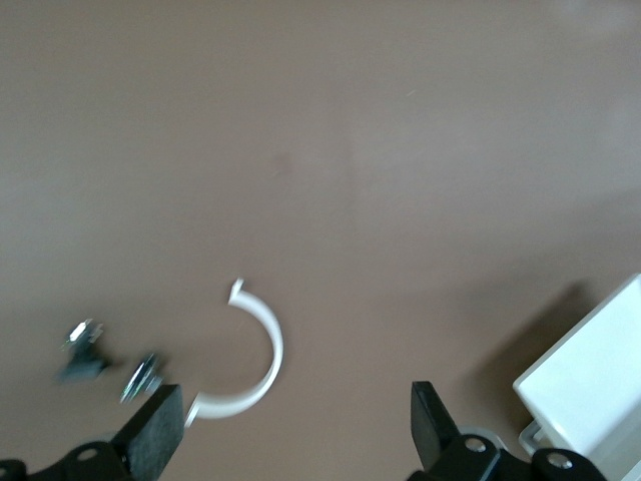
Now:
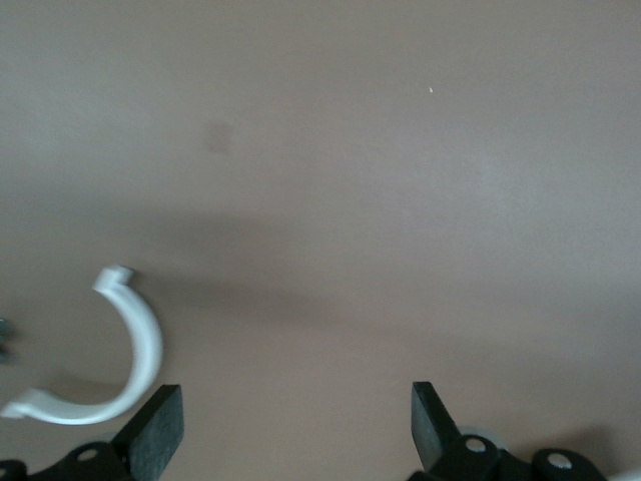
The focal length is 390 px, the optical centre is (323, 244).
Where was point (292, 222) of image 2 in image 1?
[349, 208]
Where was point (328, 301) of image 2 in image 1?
[388, 255]
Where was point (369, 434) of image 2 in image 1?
[442, 340]
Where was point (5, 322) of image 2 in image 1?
[156, 353]
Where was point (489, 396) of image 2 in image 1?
[510, 285]
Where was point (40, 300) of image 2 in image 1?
[179, 326]
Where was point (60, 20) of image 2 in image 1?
[143, 112]
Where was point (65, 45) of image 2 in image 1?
[150, 129]
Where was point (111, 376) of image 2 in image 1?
[250, 366]
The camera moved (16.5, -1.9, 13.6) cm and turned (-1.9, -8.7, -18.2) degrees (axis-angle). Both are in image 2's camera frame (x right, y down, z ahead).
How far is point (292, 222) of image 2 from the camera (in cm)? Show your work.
In image 1: (349, 208)
Lens distortion: small
Without the rotation = (349, 208) rotated by (1.9, 8.7, 18.2) degrees = (421, 214)
Parallax in x = 421 - 292 = 129 px
Pixels from centre = 421 - 323 = 98 px
Depth = (focal length * move right - pixels from centre * move ahead) / parallax = (390 * 16.5 - 98 * 13.6) / 129 = (6435 - 1332.8) / 129 = 5102.2 / 129 = 39.6 cm
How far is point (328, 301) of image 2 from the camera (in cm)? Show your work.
In image 1: (388, 255)
Lens distortion: small
Without the rotation = (388, 255) rotated by (1.9, 8.7, 18.2) degrees = (445, 272)
Parallax in x = 445 - 328 = 117 px
Pixels from centre = 445 - 323 = 122 px
Depth = (focal length * move right - pixels from centre * move ahead) / parallax = (390 * 16.5 - 122 * 13.6) / 117 = (6435 - 1659.2) / 117 = 4775.8 / 117 = 40.8 cm
